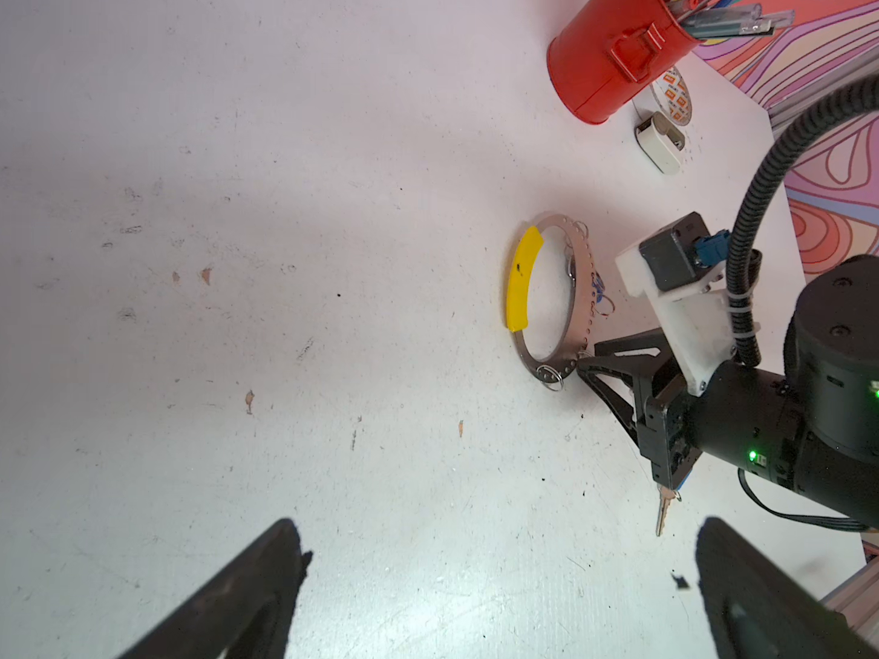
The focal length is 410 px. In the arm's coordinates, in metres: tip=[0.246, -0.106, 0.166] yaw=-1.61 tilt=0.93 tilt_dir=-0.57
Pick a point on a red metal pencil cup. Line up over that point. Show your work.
Red metal pencil cup: pixel (622, 41)
Spot straight below the gripper: (329, 492)
Gap right in the image ≈ 0.177 m
Gap up in the image ≈ 0.325 m
Image right, in the arm's axes = (cos(yaw), sin(yaw)) = (cos(-1.61), sin(-1.61)) = (-0.039, -0.999)
Image up, in the arm's axes = (-sin(yaw), cos(yaw)) = (0.999, -0.039)
Move = gap right * image right + gap up * image up = 0.177 * (-0.039, -0.999) + 0.325 * (0.999, -0.039) = (0.318, -0.189) m
Goal = tip + move = (0.246, -0.106) + (0.318, -0.189) = (0.564, -0.295) m
Length of the move = sqrt(0.318^2 + (-0.189)^2) = 0.370 m
Lined up before moving (within 0.02 m)? 0.370 >= 0.02, so no
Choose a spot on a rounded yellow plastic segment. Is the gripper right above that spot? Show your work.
Rounded yellow plastic segment: pixel (533, 240)
Spot straight below the gripper: (329, 492)
Gap right in the image ≈ 0.133 m
Gap up in the image ≈ 0.169 m
Image right, in the arm's axes = (cos(yaw), sin(yaw)) = (cos(-1.61), sin(-1.61)) = (-0.039, -0.999)
Image up, in the arm's axes = (-sin(yaw), cos(yaw)) = (0.999, -0.039)
Move = gap right * image right + gap up * image up = 0.133 * (-0.039, -0.999) + 0.169 * (0.999, -0.039) = (0.164, -0.139) m
Goal = tip + move = (0.246, -0.106) + (0.164, -0.139) = (0.410, -0.245) m
Length of the move = sqrt(0.164^2 + (-0.139)^2) = 0.215 m
Lined up (within 0.02 m)? 0.215 >= 0.02, so no
